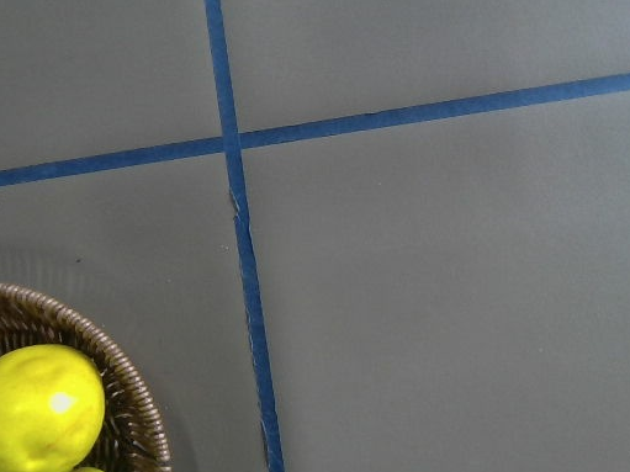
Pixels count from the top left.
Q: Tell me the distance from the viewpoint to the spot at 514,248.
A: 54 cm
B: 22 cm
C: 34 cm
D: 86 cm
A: C: 34 cm
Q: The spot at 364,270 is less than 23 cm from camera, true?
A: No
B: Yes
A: A: No
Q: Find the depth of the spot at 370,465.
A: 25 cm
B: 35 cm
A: B: 35 cm
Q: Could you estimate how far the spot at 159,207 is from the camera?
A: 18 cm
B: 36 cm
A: B: 36 cm
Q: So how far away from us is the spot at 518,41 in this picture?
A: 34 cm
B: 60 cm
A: A: 34 cm
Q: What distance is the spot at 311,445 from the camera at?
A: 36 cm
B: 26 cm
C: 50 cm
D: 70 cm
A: A: 36 cm
